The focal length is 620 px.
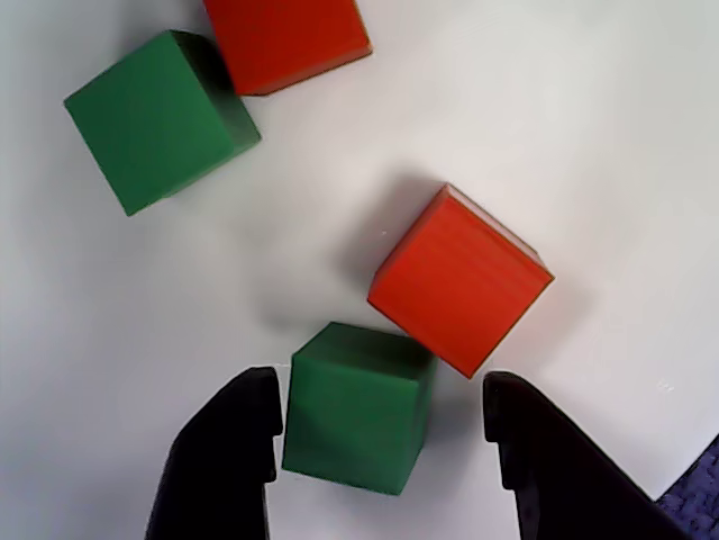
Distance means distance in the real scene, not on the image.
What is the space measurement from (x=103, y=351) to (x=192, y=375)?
0.072 ft

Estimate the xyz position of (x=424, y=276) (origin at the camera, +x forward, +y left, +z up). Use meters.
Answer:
(0.099, -0.003, -0.002)

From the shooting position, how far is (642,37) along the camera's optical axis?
0.350 feet

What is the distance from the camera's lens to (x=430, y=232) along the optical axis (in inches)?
3.86

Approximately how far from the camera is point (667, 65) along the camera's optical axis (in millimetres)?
107

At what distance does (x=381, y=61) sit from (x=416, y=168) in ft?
0.07

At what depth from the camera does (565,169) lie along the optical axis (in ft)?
0.37

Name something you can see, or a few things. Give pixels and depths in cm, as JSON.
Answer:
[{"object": "red-orange cube", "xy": [462, 280], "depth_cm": 9.9}, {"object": "green cube", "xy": [356, 407], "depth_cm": 10.2}]

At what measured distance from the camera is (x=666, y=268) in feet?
0.38

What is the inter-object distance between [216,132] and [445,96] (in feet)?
0.14

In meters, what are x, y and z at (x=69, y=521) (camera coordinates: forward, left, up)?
(0.127, 0.090, -0.068)

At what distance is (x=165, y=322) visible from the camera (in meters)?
0.12

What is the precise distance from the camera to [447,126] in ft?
0.37

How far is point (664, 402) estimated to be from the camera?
0.402ft

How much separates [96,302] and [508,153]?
3.54 inches
